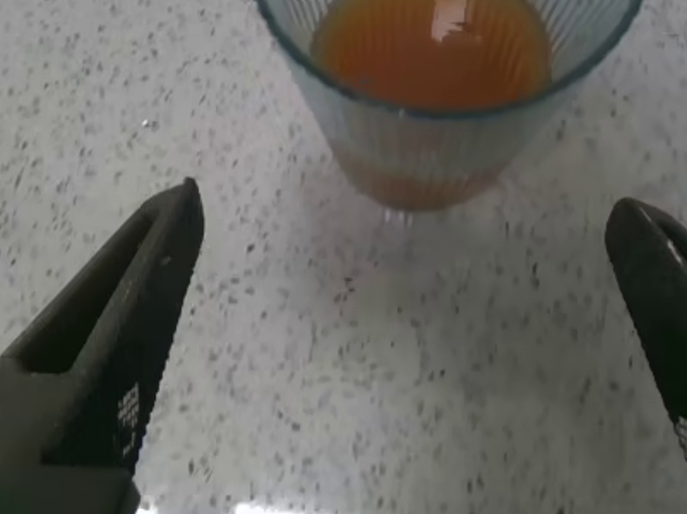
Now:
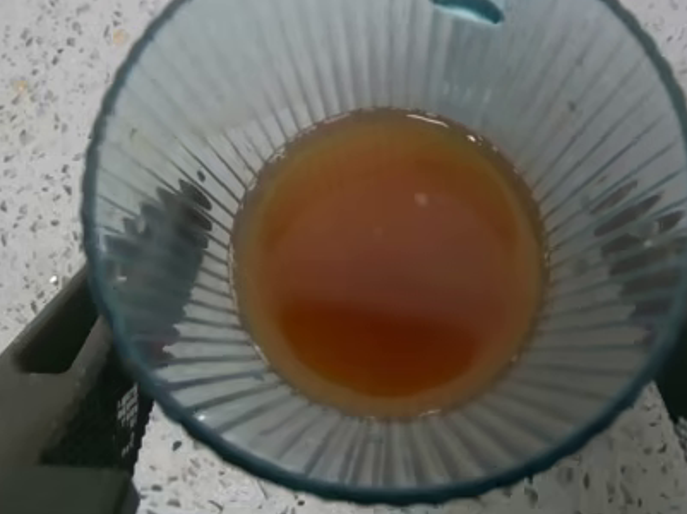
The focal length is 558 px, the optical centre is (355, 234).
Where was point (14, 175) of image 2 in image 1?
[108, 42]
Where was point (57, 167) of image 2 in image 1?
[144, 35]
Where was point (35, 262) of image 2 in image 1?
[129, 111]
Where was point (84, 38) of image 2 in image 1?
out of view
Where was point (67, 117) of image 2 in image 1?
out of view
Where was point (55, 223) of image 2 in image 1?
[145, 80]
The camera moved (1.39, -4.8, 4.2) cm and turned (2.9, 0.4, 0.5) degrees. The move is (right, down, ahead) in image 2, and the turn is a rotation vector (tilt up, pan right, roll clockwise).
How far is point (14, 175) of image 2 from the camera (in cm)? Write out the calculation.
Match in image 1: (108, 42)
Lens distortion: small
With the camera's turn undone = (108, 42) rotated by (-2.9, -0.4, -0.5) degrees = (106, 75)
Disparity in y = 75 - 175 = -100 px
Pixels from centre = 75 - 234 = -159 px
Depth = (focal length * move down - pixels from centre * move ahead) / disparity = (558 * (-4.8) - (-159) * 4.2) / (-100) = (-2678.4 - (-667.8)) / (-100) = -2010.6 / (-100) = 20.1 cm
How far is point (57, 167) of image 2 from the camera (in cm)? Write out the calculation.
Match in image 1: (144, 35)
Lens distortion: small
With the camera's turn undone = (144, 35) rotated by (-2.9, -0.4, -0.5) degrees = (141, 68)
Disparity in y = 68 - 167 = -99 px
Pixels from centre = 68 - 234 = -166 px
Depth = (focal length * move down - pixels from centre * move ahead) / disparity = (558 * (-4.8) - (-166) * 4.2) / (-99) = (-2678.4 - (-697.2)) / (-99) = -1981.2 / (-99) = 20.0 cm
